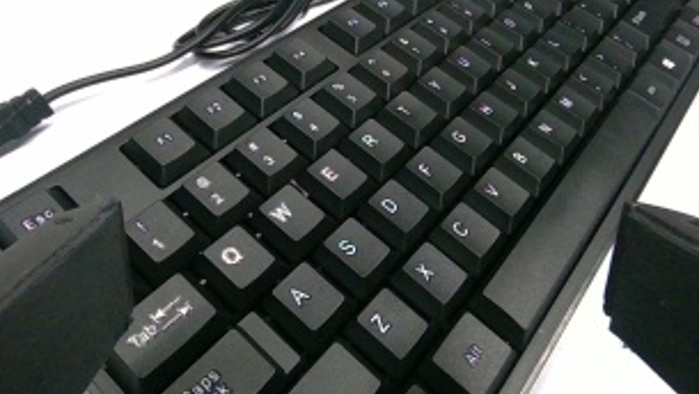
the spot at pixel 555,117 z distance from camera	7.0 inches
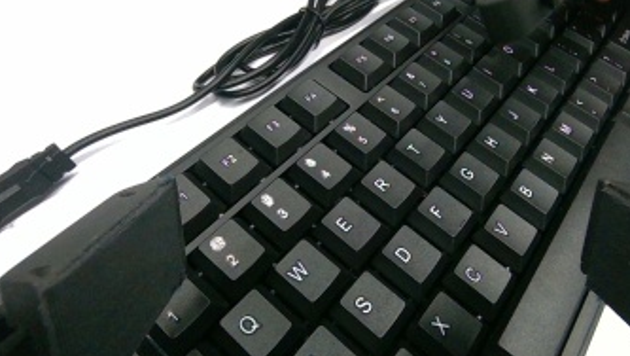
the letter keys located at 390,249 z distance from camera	4.7 inches
